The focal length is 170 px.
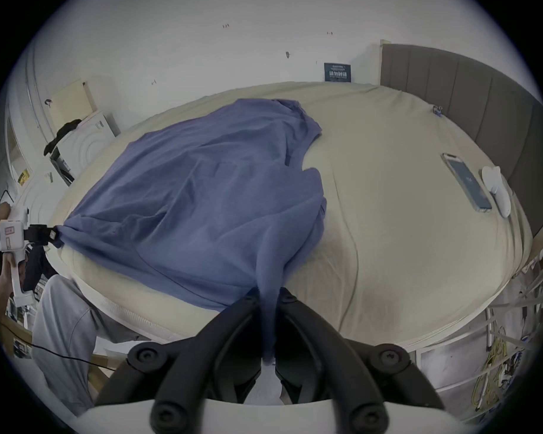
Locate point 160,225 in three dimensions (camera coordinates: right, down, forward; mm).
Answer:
(-138, 10, 179)

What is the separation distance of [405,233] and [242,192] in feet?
0.59

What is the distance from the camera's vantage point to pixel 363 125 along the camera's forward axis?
0.905 ft

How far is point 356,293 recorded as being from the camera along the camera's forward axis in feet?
0.38

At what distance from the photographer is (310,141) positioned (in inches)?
9.65

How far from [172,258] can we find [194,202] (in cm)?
7.5

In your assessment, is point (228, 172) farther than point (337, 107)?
No

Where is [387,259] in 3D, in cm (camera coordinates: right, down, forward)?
(10.5, 3.8, 12.6)

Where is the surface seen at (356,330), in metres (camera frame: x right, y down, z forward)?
(0.065, 0.086, 0.097)

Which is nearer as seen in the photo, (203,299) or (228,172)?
(203,299)

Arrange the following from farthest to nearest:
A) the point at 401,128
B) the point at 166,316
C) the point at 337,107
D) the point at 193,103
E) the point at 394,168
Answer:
the point at 193,103, the point at 337,107, the point at 401,128, the point at 394,168, the point at 166,316

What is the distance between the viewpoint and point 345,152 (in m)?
0.22

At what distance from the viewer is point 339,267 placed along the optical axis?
130mm

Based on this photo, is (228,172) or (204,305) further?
(228,172)

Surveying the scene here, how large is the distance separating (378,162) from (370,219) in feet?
0.36

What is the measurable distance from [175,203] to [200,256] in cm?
8.6

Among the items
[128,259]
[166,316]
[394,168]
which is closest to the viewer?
[166,316]

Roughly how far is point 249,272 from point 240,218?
53 mm

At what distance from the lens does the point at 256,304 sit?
0.09 m

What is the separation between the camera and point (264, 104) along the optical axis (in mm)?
345

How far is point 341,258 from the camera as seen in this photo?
13.5 cm

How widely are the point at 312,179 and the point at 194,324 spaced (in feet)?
0.63

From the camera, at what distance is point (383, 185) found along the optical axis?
0.581 feet
